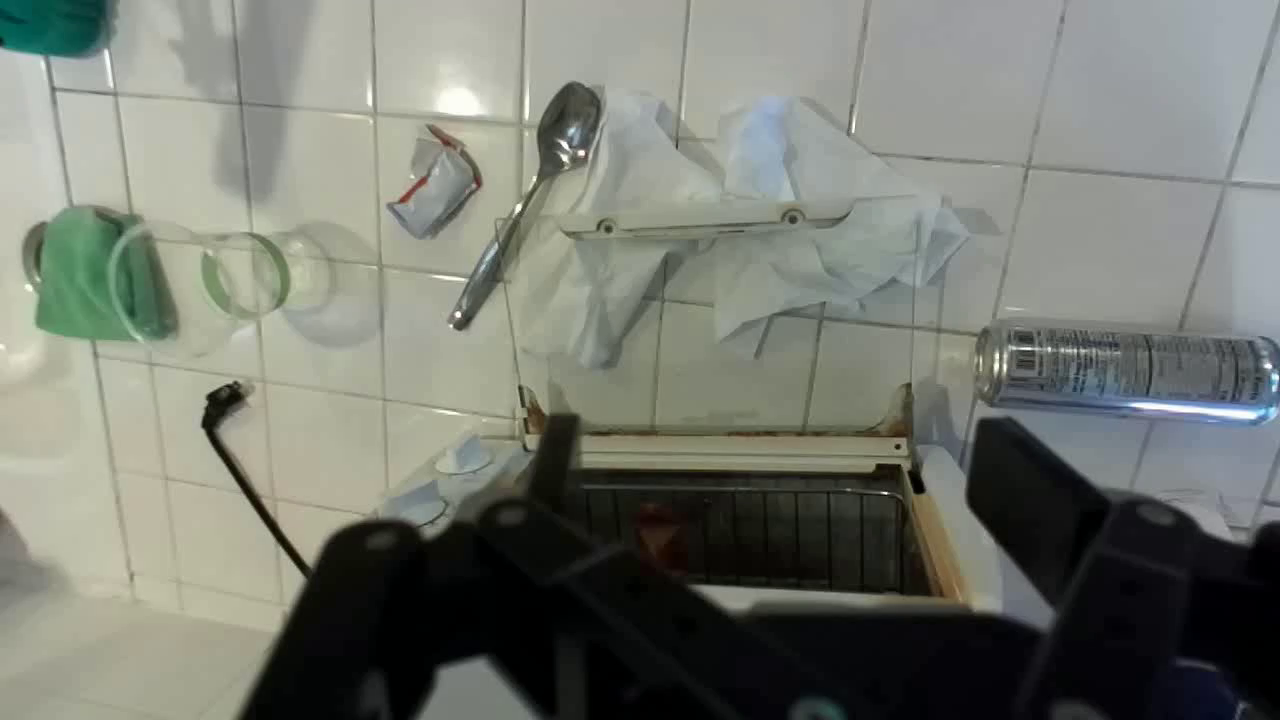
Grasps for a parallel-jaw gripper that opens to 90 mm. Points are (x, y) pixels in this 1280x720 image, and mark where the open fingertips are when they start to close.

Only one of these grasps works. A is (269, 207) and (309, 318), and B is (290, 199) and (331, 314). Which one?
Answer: A

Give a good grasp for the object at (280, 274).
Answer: [[245, 213], [289, 324]]

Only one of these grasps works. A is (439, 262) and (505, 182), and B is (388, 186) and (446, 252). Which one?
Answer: B

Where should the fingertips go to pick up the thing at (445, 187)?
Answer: [[409, 238], [456, 132]]

